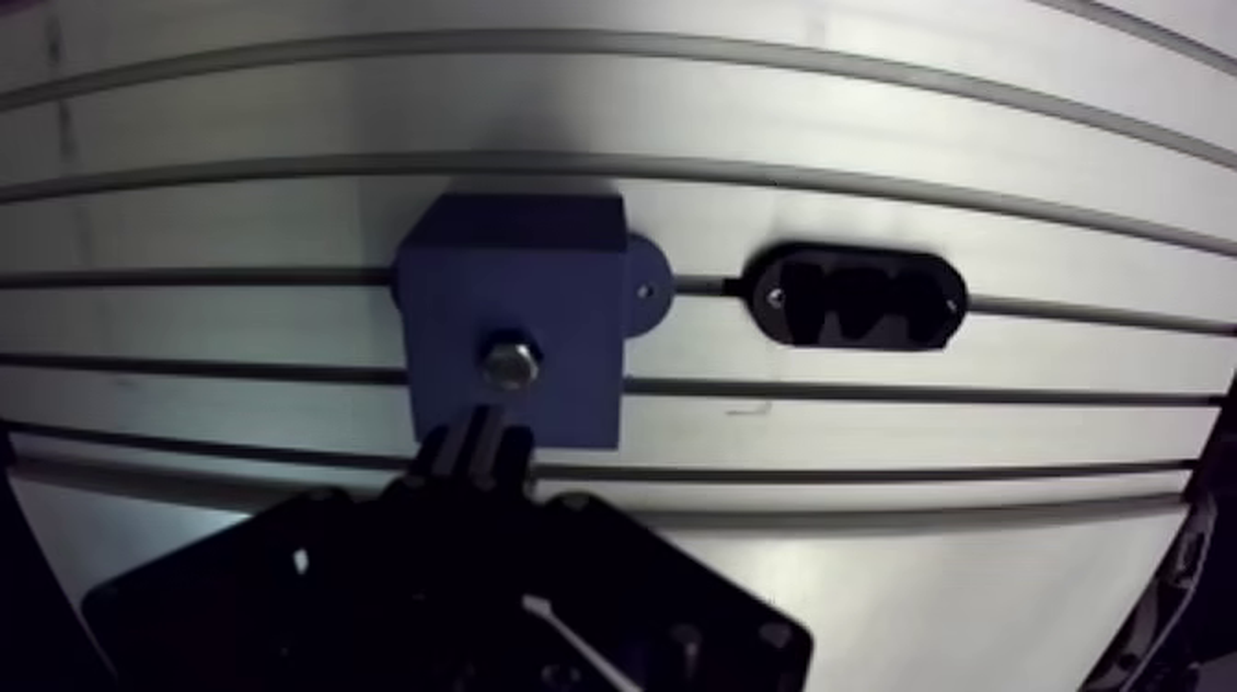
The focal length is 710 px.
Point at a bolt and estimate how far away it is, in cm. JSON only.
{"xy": [508, 363], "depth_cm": 22.6}
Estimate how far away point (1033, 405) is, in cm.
32.9
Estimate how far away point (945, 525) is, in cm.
35.5
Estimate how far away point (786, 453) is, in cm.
33.9
